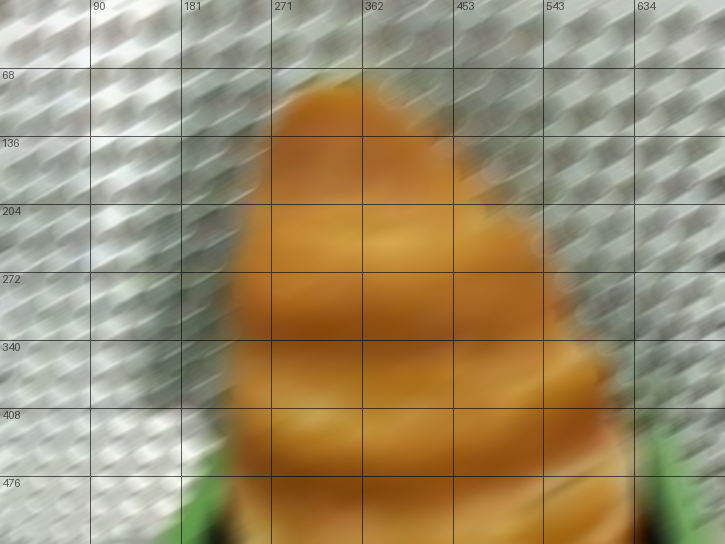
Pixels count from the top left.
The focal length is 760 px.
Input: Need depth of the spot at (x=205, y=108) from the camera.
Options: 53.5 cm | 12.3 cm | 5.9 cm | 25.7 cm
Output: 12.3 cm
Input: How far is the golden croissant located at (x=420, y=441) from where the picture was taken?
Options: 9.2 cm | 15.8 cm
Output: 9.2 cm
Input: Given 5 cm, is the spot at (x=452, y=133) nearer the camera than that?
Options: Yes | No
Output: No
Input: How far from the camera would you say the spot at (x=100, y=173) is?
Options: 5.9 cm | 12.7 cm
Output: 12.7 cm
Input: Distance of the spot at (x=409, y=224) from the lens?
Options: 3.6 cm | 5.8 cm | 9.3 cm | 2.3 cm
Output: 9.3 cm
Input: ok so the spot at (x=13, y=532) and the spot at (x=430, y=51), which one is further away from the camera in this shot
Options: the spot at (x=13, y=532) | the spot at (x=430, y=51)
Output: the spot at (x=13, y=532)
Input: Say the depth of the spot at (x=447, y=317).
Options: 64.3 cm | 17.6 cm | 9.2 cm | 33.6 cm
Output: 9.2 cm
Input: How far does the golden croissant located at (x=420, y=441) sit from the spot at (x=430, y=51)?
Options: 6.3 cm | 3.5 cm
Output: 6.3 cm
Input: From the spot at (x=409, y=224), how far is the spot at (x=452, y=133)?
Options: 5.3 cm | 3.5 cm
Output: 3.5 cm
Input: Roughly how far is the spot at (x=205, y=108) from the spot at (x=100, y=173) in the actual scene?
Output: 2.3 cm
